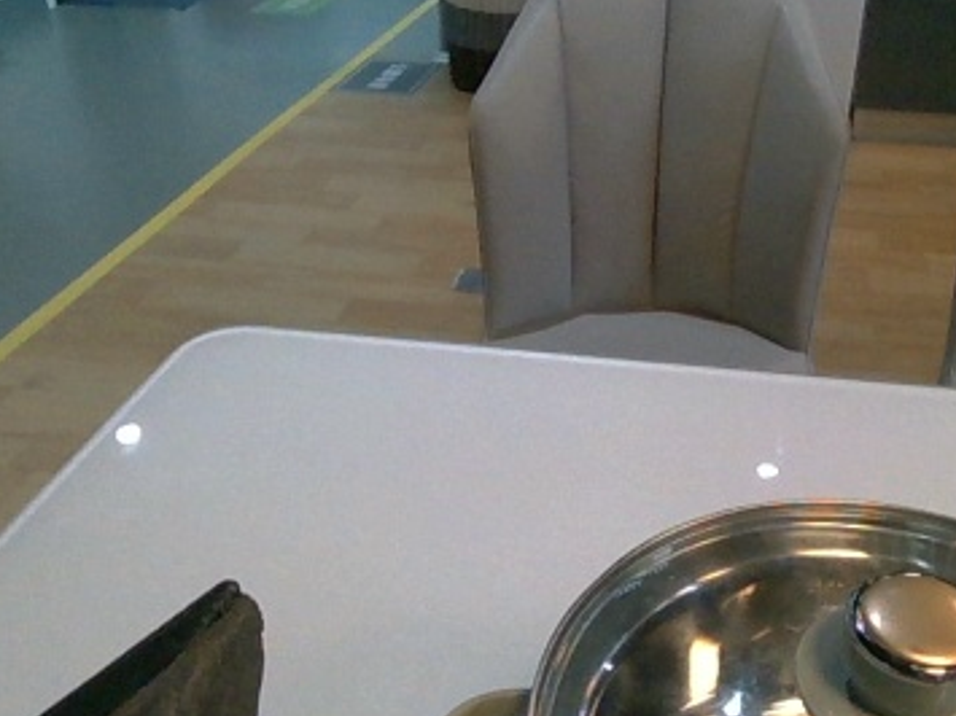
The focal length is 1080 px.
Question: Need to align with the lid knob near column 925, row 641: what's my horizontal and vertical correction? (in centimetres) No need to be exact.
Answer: 9 right / 15 down

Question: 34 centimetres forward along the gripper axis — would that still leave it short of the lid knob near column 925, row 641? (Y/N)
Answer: N.

